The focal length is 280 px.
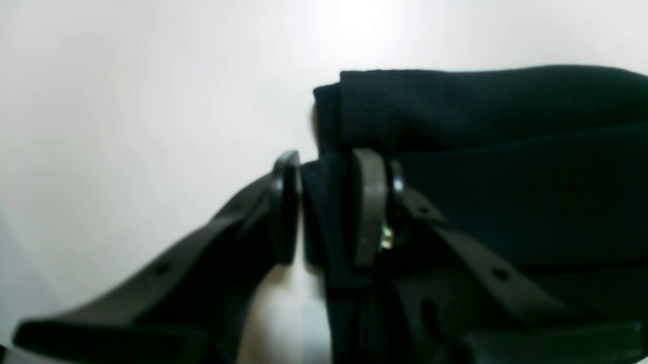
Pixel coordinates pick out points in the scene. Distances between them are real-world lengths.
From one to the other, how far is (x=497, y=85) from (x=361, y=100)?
0.062m

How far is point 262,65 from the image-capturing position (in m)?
0.123

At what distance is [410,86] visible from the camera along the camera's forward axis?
11.9 centimetres

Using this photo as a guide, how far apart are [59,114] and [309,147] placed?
0.114 meters

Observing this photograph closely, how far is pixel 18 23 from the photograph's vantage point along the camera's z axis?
11.9cm

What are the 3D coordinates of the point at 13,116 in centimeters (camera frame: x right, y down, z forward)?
(-14.6, -3.2, 12.4)

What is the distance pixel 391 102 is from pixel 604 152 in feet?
0.322

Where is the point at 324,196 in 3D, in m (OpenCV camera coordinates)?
(-0.002, 0.005, 0.113)

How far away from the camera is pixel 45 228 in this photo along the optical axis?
0.128m

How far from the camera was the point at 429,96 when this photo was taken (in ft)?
0.395

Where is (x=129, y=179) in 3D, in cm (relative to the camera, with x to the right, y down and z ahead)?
(-9.2, -0.3, 12.6)

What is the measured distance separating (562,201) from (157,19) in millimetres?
198

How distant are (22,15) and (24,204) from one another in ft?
0.281

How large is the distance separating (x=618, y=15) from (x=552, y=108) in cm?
5.3

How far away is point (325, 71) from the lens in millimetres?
123

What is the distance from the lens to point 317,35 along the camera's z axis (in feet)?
0.398

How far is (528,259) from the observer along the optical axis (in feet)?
0.408

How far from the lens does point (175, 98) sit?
0.123m
